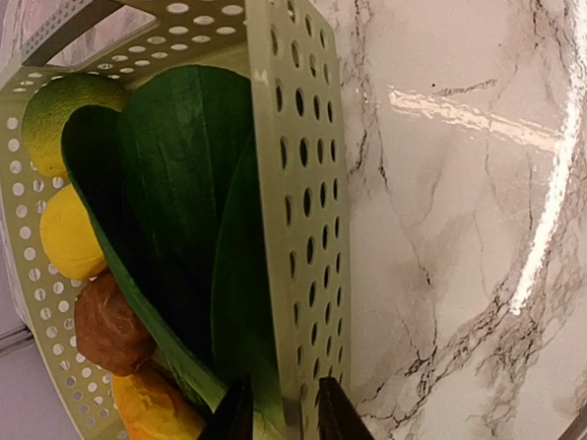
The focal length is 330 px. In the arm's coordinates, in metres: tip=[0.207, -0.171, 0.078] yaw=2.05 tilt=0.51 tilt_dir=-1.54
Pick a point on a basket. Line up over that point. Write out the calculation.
Basket: pixel (251, 26)
Spot straight below the gripper: (286, 391)
Offset right in the image ≈ -0.006 m
Offset up in the image ≈ 0.102 m
Image right, in the arm's axes = (cos(yaw), sin(yaw)) = (cos(2.05), sin(2.05)) = (-0.461, 0.887)
Image up, in the arm's axes = (-sin(yaw), cos(yaw)) = (-0.887, -0.461)
Move = offset right × image right + offset up × image up = -0.006 × (-0.461, 0.887) + 0.102 × (-0.887, -0.461) = (-0.088, -0.052) m
New position = tip + move = (0.207, -0.171) + (-0.088, -0.052) = (0.119, -0.223) m
Distance to move = √((-0.088)² + (-0.052)²) = 0.102 m
Lined up before the move (within 0.02 m)? 0.102 ≥ 0.02, so no
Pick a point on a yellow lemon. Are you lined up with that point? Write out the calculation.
Yellow lemon: pixel (72, 247)
Spot straight below the gripper: (286, 391)
Offset right in the image ≈ -0.142 m
Offset up in the image ≈ 0.024 m
Image right, in the arm's axes = (cos(yaw), sin(yaw)) = (cos(2.05), sin(2.05)) = (-0.461, 0.887)
Image up, in the arm's axes = (-sin(yaw), cos(yaw)) = (-0.887, -0.461)
Move = offset right × image right + offset up × image up = -0.142 × (-0.461, 0.887) + 0.024 × (-0.887, -0.461) = (0.044, -0.137) m
New position = tip + move = (0.207, -0.171) + (0.044, -0.137) = (0.251, -0.308) m
Distance to move = √(0.044² + (-0.137)²) = 0.144 m
Lined up (within 0.02 m)? 0.144 ≥ 0.02, so no
